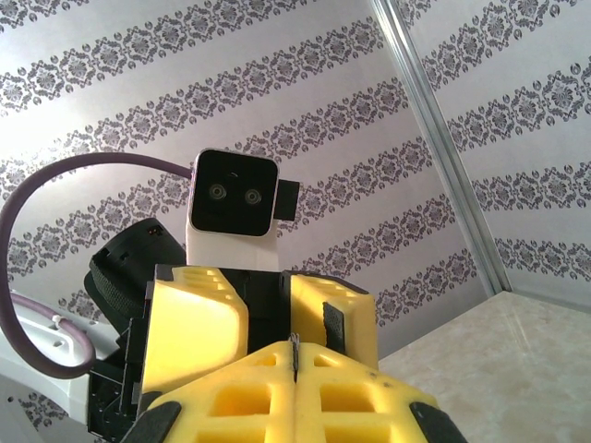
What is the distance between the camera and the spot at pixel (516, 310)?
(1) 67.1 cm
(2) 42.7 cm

(1) 67.1 cm

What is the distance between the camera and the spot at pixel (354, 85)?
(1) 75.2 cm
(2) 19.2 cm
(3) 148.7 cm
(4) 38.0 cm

(1) 75.2 cm

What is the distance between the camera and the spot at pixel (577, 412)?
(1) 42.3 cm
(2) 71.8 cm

(1) 42.3 cm

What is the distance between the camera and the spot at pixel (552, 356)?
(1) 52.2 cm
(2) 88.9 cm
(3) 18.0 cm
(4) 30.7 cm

(1) 52.2 cm

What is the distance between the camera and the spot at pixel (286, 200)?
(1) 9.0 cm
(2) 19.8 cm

(2) 19.8 cm

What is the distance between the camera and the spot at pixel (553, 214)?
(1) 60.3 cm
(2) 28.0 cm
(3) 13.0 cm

(1) 60.3 cm

